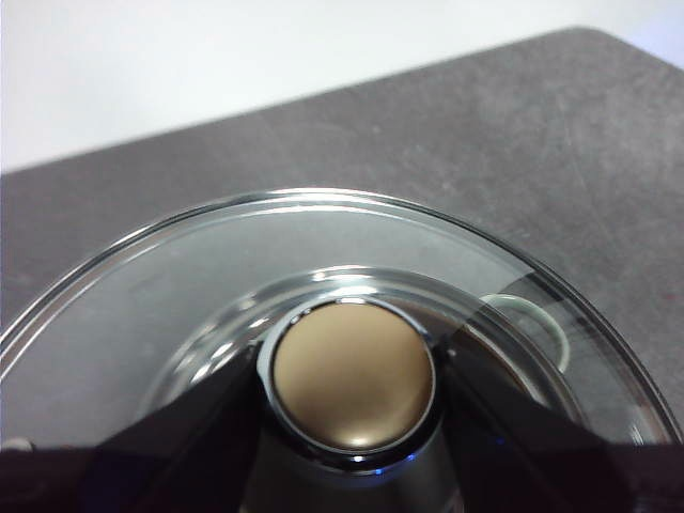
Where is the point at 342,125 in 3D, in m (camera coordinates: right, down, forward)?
(-0.011, -0.184, 0.679)

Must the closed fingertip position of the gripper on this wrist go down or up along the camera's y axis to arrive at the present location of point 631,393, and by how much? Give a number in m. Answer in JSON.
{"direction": "down", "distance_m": 0.020}

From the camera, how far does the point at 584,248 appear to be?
53.1 centimetres

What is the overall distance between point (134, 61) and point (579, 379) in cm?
61.3

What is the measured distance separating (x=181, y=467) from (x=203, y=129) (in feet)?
2.147

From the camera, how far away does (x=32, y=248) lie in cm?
52.6

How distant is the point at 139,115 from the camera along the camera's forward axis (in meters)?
0.642

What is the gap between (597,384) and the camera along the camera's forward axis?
175 millimetres

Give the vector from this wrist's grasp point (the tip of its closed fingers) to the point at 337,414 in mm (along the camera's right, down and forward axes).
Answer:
(-3, 6, -31)

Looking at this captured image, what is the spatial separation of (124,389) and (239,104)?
576 mm

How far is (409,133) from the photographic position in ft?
2.194

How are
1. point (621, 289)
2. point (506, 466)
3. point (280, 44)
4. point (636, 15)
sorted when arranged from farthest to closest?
point (636, 15)
point (280, 44)
point (621, 289)
point (506, 466)

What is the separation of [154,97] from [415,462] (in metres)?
0.642

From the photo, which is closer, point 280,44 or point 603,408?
point 603,408

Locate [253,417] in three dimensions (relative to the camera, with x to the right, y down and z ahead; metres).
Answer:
(-0.022, 0.036, 0.110)

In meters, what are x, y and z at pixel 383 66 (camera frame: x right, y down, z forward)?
(0.053, -0.304, 0.776)

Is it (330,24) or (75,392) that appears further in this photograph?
(330,24)

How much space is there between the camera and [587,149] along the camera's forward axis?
25.60 inches

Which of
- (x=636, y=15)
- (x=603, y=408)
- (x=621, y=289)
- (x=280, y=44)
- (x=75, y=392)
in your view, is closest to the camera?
(x=603, y=408)

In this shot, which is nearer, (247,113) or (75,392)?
(75,392)

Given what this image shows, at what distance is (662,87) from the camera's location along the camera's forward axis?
76.4 cm

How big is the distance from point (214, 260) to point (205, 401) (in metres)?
0.114

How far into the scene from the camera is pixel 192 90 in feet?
2.147

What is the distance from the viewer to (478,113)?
0.705 meters

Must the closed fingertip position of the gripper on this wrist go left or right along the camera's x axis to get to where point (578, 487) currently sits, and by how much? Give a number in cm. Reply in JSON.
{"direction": "right", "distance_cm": 2.9}

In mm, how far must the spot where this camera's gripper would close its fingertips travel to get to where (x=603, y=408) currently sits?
98

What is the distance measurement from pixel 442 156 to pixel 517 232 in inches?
6.01
